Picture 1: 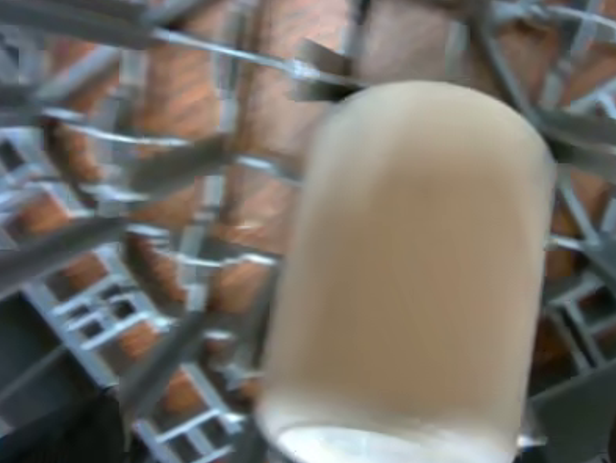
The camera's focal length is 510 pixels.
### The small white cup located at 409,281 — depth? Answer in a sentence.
The estimated depth of the small white cup located at 409,281 from the camera is 10.3 centimeters.

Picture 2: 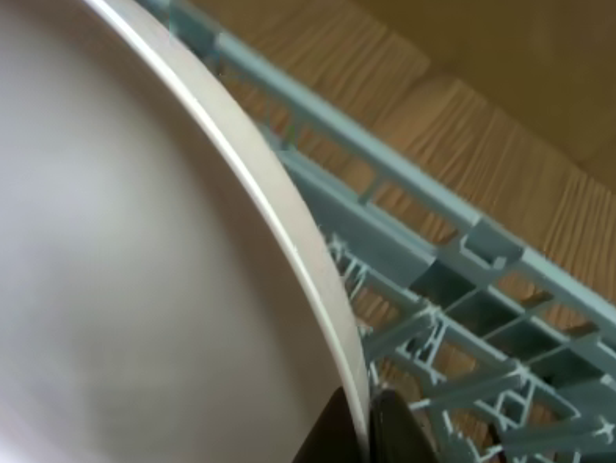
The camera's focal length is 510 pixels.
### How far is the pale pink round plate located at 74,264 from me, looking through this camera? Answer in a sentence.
Along the camera's viewing axis, the pale pink round plate located at 74,264 is 13.1 centimeters out.

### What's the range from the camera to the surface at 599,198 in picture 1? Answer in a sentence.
From where the picture was taken, the surface at 599,198 in picture 1 is about 17.7 centimeters away.

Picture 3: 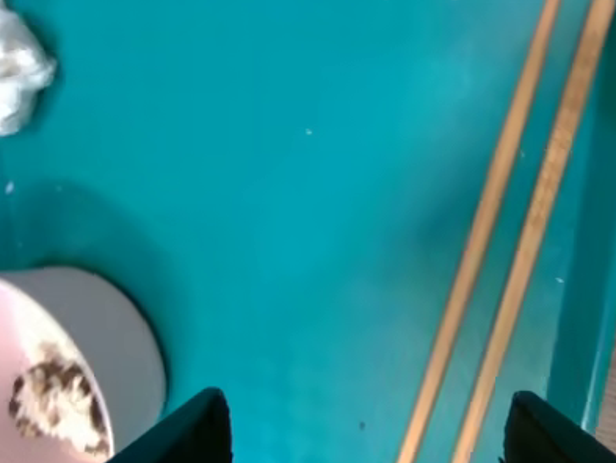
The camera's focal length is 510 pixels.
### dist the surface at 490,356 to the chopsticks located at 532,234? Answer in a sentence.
Between the surface at 490,356 and the chopsticks located at 532,234, the distance is 5.0 centimeters.

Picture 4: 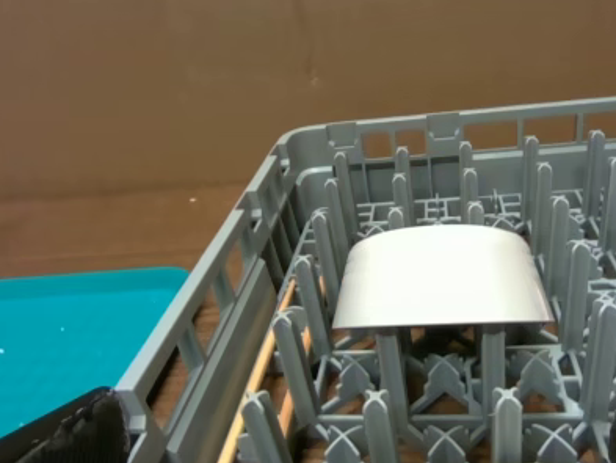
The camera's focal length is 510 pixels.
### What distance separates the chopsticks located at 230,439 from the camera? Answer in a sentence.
The camera is separated from the chopsticks located at 230,439 by 28.6 centimeters.

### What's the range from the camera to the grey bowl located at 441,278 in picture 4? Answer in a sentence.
The grey bowl located at 441,278 in picture 4 has a depth from the camera of 22.4 centimeters.

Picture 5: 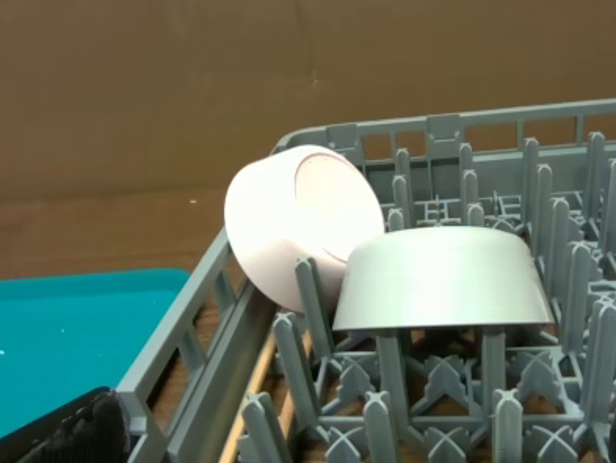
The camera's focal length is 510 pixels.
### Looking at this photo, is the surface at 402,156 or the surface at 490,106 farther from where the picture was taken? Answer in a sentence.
Given the surface at 402,156 and the surface at 490,106, the farther one from the lens is the surface at 490,106.

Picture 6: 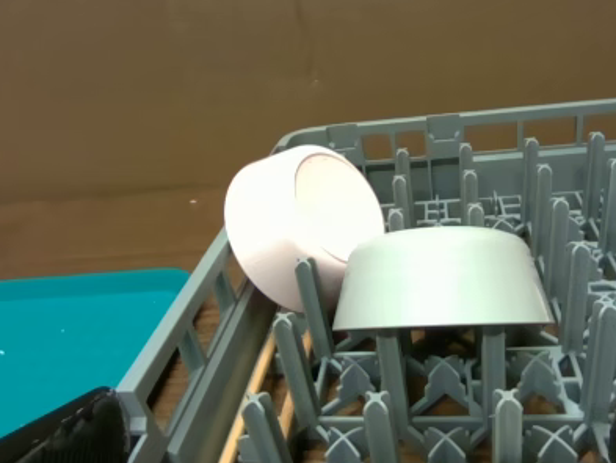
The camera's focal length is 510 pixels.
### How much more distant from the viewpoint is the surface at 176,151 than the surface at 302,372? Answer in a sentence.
The offset in depth of the surface at 176,151 relative to the surface at 302,372 is 40.2 centimeters.

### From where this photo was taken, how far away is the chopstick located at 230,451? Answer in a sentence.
The scene depth at the chopstick located at 230,451 is 28.1 centimeters.

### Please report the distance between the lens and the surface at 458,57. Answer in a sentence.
Measured from the camera, the surface at 458,57 is 53.3 centimeters away.

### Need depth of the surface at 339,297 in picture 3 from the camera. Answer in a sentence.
In camera coordinates, the surface at 339,297 in picture 3 has a depth of 20.7 centimeters.

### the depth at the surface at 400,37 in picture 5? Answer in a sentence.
The depth of the surface at 400,37 in picture 5 is 53.6 centimeters.

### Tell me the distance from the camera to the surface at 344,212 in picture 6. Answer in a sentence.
From the lens, the surface at 344,212 in picture 6 is about 34.8 centimeters away.

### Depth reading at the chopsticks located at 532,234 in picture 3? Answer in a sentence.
The distance between the lens and the chopsticks located at 532,234 in picture 3 is 16.5 centimeters.

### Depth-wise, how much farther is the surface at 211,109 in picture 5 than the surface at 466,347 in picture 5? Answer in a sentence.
The front-to-back separation from the surface at 466,347 in picture 5 back to the surface at 211,109 in picture 5 is 31.9 centimeters.

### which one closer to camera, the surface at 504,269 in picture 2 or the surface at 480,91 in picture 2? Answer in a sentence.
Of the surface at 480,91 in picture 2 and the surface at 504,269 in picture 2, the one nearer the lens is the surface at 504,269 in picture 2.

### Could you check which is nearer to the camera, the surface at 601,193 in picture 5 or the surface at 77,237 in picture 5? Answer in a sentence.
Between the surface at 601,193 in picture 5 and the surface at 77,237 in picture 5, the one more in the foreground is the surface at 601,193 in picture 5.

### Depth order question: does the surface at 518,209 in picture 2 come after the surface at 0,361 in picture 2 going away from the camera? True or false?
true

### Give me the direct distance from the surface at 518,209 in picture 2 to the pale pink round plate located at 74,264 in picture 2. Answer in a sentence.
The estimated distance from the pale pink round plate located at 74,264 in picture 2 to the surface at 518,209 in picture 2 is 36.3 centimeters.

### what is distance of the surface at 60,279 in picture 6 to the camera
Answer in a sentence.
In camera coordinates, the surface at 60,279 in picture 6 has a depth of 50.6 centimeters.

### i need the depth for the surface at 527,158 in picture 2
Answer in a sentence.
The camera is separated from the surface at 527,158 in picture 2 by 44.0 centimeters.

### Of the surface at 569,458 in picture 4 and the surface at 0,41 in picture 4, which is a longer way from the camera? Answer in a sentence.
Measured from the camera, the farther of the surface at 569,458 in picture 4 and the surface at 0,41 in picture 4 is the surface at 0,41 in picture 4.

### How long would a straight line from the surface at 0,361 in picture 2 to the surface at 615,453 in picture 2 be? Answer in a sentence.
The 3D distance between the surface at 0,361 in picture 2 and the surface at 615,453 in picture 2 comes to 30.9 centimeters.

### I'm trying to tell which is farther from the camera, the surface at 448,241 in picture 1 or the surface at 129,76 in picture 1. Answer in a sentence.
Between the surface at 448,241 in picture 1 and the surface at 129,76 in picture 1, the greater distance from the camera belongs to the surface at 129,76 in picture 1.

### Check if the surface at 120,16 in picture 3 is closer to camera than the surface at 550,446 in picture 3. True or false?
false

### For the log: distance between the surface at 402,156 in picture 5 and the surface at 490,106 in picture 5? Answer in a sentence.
The Euclidean distance from the surface at 402,156 in picture 5 to the surface at 490,106 in picture 5 measures 16.0 centimeters.

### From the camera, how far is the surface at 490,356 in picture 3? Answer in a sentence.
The range from the camera to the surface at 490,356 in picture 3 is 18.4 centimeters.

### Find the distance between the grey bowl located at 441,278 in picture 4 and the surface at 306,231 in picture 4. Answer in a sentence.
The real-world distance between the grey bowl located at 441,278 in picture 4 and the surface at 306,231 in picture 4 is approximately 25.3 centimeters.

